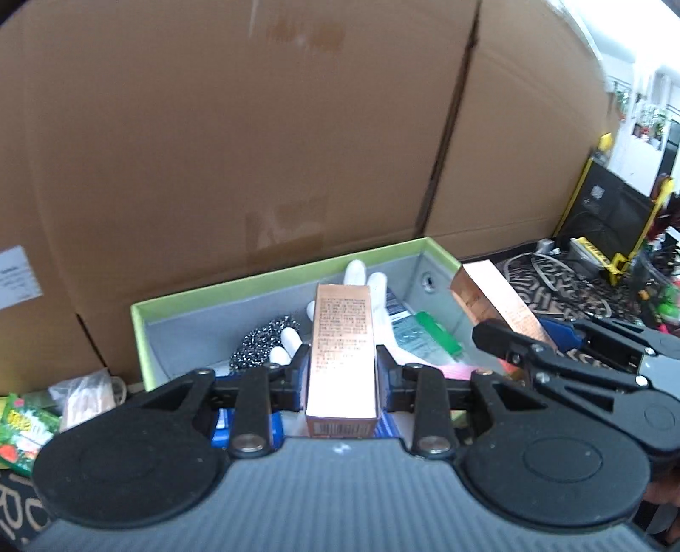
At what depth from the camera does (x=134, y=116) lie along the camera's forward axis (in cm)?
12.9

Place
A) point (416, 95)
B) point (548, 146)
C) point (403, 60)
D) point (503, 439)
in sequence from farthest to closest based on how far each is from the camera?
point (548, 146), point (416, 95), point (403, 60), point (503, 439)

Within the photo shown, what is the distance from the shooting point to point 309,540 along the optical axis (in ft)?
0.108

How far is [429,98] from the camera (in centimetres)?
23.5

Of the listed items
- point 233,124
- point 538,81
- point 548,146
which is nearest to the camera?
point 233,124

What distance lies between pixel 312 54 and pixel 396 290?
9.83 inches

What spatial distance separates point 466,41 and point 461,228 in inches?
9.16

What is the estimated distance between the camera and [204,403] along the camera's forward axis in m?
0.077

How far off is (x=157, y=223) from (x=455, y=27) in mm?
284

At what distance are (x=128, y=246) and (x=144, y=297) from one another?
44 mm

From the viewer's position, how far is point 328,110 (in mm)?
197

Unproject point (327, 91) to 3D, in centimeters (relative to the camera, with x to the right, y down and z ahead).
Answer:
(-0.9, -12.5, 18.7)

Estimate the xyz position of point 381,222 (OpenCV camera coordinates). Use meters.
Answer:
(0.037, -0.051, 0.297)

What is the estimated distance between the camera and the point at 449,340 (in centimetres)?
29.9

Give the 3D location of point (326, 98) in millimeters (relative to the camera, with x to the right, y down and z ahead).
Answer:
(-10, -121, 190)

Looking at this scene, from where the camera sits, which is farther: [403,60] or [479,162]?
[479,162]

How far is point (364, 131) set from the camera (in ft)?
0.735

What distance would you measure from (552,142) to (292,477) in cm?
55.5

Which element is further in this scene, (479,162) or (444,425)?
(479,162)

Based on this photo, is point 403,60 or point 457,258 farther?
point 457,258

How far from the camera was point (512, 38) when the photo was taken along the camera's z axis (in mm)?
232

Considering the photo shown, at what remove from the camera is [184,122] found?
0.149 m

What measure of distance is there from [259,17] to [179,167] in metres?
0.102
